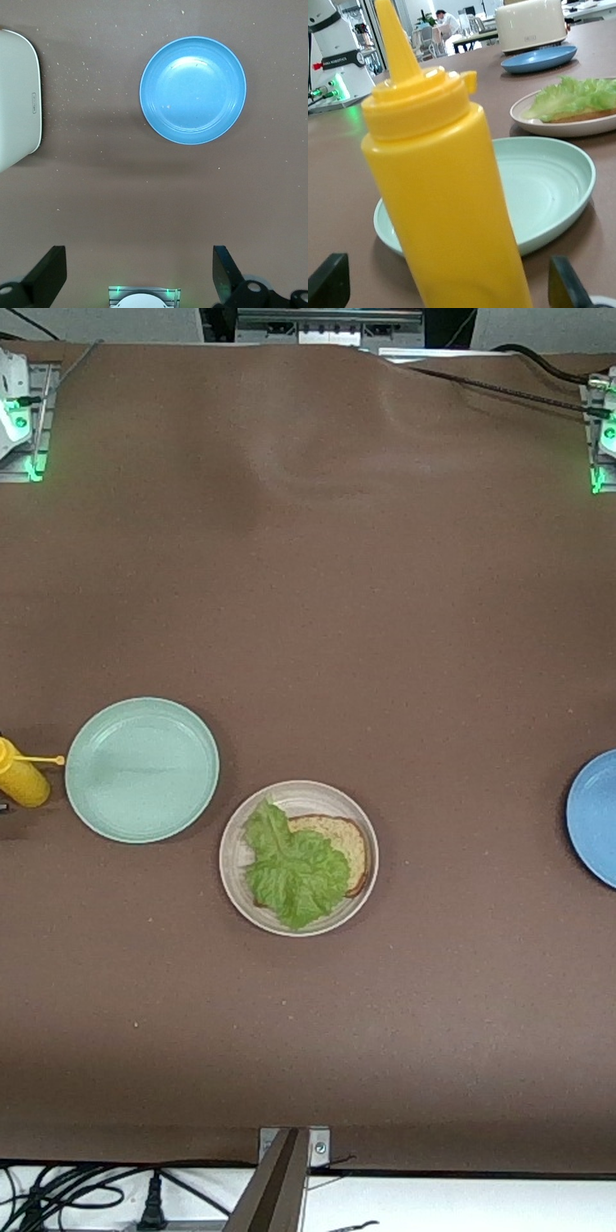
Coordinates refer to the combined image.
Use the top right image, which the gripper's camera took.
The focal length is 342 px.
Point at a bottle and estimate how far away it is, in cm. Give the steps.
Location: (455, 217)
Edge pixels: (379, 191), (495, 162)
Size in pixels = sqrt((495 - 379)^2 + (191 - 162)^2) = 120 px
Physical size: about 4.2 cm
Distance = focal length * physical size / size in pixels = 342 * 4.2 / 120 = 12.0 cm
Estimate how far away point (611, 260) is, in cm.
21.9
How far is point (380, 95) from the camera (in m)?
0.109
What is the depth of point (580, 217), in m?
0.269
